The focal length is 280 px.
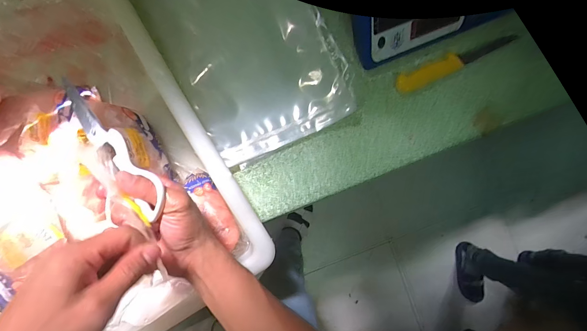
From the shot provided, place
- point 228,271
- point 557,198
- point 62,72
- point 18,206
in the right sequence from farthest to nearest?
point 557,198 > point 62,72 > point 18,206 > point 228,271

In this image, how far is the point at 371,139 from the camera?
20.01 inches

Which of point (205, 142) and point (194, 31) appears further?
point (194, 31)

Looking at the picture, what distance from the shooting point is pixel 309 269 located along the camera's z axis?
129.9 cm

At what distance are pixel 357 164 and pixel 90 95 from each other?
42.7 cm

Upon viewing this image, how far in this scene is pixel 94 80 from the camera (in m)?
0.453

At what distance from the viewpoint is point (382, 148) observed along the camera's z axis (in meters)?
0.508

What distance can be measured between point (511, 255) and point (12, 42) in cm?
190.0

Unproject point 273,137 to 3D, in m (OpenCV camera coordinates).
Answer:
(-0.034, -0.047, 0.486)

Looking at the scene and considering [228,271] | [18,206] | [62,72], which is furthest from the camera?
[62,72]

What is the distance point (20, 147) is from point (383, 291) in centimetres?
139.2

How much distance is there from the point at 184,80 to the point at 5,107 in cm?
25.2

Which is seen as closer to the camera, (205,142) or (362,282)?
(205,142)

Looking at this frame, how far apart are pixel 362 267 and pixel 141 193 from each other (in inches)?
48.64

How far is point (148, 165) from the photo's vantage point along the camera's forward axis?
0.401 meters

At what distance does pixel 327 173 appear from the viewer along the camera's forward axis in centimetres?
50.0

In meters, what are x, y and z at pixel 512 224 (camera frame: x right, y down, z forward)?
(1.097, 0.297, 1.420)

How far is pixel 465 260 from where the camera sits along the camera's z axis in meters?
1.303

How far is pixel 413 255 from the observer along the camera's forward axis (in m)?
1.349

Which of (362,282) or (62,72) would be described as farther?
(362,282)

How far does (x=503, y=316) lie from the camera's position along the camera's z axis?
52.06 inches

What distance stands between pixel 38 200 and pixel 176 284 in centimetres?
25.2

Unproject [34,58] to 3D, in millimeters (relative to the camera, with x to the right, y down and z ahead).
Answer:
(-415, -171, 454)
